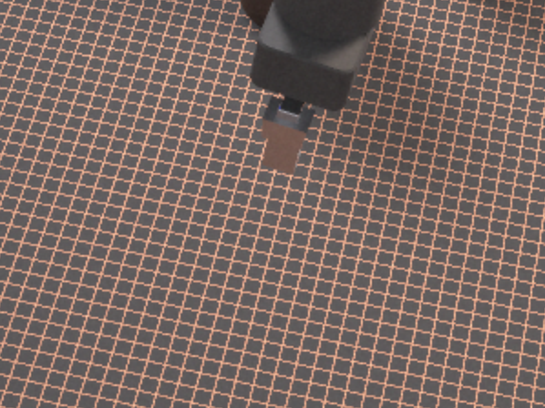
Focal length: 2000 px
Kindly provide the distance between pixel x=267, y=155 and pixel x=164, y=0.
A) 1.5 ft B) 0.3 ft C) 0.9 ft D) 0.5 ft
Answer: A
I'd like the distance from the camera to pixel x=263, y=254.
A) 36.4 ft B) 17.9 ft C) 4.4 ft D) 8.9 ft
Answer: C
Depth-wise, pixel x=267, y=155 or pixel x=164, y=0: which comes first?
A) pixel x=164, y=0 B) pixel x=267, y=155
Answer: B
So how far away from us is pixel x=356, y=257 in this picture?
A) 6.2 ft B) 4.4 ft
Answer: B
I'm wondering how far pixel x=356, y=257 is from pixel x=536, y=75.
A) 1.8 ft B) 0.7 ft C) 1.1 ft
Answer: B
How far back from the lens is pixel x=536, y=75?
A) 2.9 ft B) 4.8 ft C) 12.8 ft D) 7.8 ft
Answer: B
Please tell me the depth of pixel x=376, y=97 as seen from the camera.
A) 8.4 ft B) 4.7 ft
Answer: B
